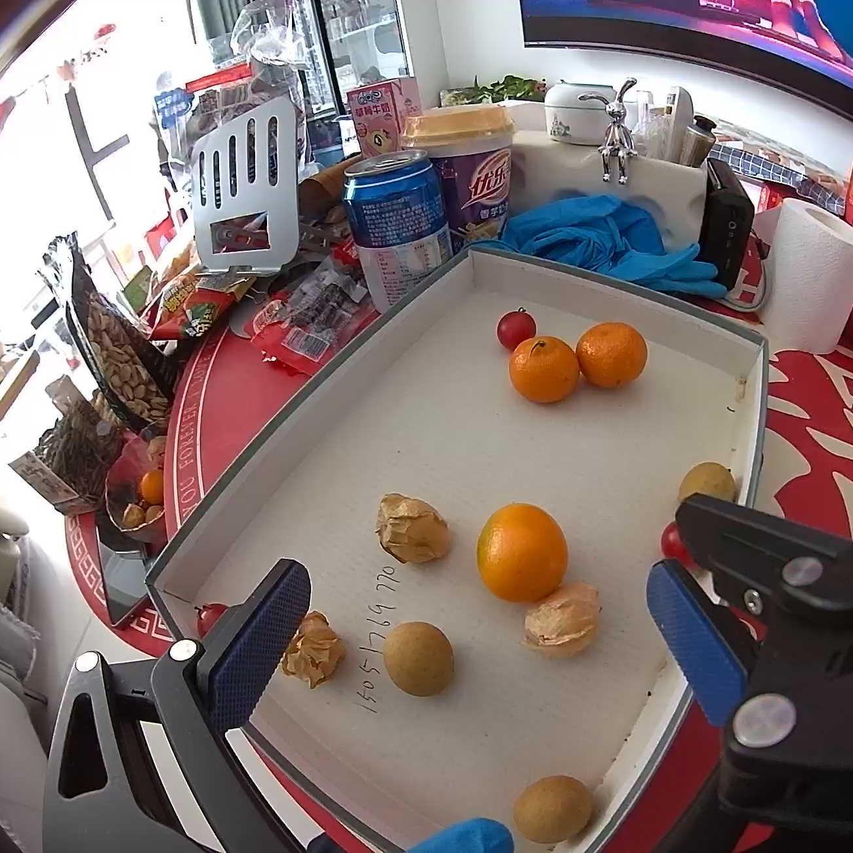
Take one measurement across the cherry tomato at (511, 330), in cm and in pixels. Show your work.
Real size ~ 2.4 cm
Opposite edges: (498, 339), (532, 317)
Size in the image = sqrt((532 - 498)**2 + (339 - 317)**2) = 40 px
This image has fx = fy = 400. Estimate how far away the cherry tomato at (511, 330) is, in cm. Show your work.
Distance = focal length * real size / size in the image = 400 * 2.4 / 40 = 24.0 cm
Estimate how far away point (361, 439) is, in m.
0.21
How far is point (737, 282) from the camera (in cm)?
27.6
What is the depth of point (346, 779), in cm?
10.8
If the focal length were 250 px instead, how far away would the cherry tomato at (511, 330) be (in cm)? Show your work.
Distance = focal length * real size / size in the image = 250 * 2.4 / 40 = 15.0 cm
